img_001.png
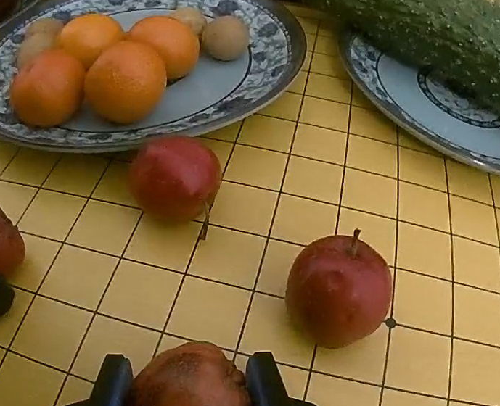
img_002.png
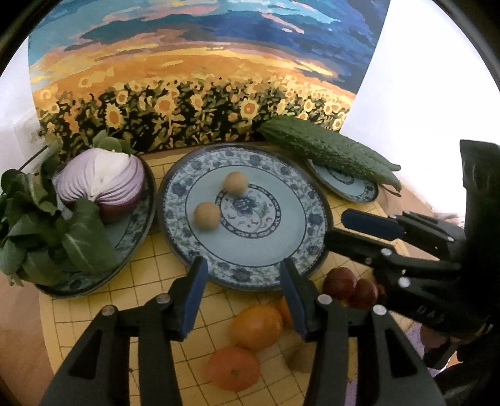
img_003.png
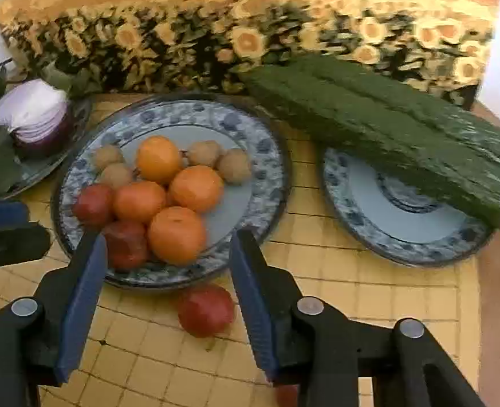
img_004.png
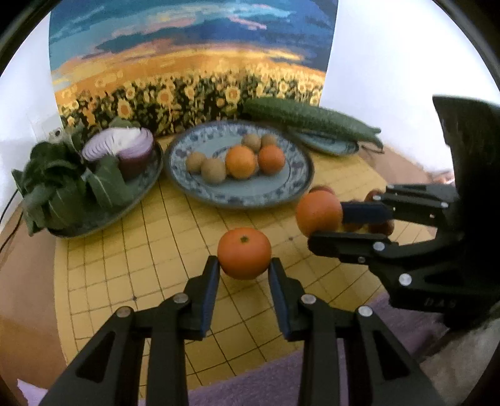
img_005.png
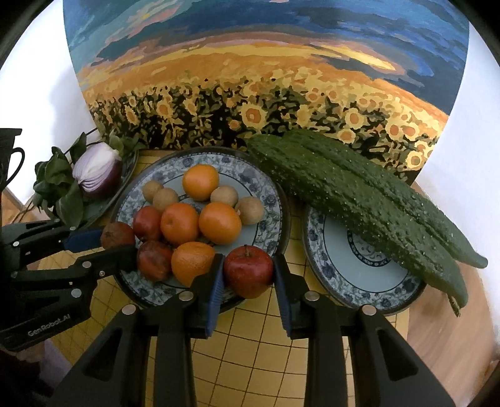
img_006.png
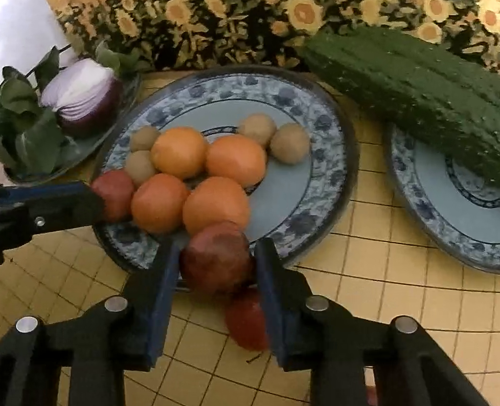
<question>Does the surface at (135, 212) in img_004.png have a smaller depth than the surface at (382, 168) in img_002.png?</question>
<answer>Yes.</answer>
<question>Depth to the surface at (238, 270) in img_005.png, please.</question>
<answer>0.10 m.</answer>
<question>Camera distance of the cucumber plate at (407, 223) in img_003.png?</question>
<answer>0.22 m.</answer>
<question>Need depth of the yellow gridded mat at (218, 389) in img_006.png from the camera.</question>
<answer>0.13 m.</answer>
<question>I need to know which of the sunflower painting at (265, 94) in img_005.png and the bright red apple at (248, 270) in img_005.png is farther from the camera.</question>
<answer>The sunflower painting.</answer>
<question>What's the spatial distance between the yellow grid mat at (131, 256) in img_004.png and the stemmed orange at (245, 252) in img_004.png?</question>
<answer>0.10 m.</answer>
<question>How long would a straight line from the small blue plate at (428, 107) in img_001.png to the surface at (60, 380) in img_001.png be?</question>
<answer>0.20 m.</answer>
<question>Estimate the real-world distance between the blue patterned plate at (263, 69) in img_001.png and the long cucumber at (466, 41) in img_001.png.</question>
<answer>0.10 m.</answer>
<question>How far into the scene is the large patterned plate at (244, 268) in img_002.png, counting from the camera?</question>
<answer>0.15 m.</answer>
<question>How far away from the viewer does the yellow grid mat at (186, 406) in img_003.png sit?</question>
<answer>0.17 m.</answer>
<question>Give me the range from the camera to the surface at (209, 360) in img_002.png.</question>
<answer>0.10 m.</answer>
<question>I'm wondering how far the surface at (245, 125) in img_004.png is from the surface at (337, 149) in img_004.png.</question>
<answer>0.16 m.</answer>
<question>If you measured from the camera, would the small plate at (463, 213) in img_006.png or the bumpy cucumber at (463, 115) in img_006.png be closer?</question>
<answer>The bumpy cucumber.</answer>
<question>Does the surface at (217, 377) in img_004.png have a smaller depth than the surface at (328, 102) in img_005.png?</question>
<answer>Yes.</answer>
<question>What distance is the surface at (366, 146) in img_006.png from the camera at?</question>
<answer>0.18 m.</answer>
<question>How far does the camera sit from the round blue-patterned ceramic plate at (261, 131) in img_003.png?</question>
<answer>0.26 m.</answer>
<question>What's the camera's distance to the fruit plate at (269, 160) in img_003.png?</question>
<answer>0.25 m.</answer>
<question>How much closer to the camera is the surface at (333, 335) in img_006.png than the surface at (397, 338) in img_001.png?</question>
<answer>0.06 m.</answer>
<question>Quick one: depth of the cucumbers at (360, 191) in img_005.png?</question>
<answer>0.12 m.</answer>
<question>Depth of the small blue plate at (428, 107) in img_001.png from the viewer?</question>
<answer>0.21 m.</answer>
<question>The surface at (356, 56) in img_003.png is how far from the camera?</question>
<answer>0.26 m.</answer>
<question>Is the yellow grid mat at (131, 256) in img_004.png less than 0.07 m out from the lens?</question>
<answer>No.</answer>
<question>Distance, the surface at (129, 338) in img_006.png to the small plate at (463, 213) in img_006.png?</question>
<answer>0.17 m.</answer>
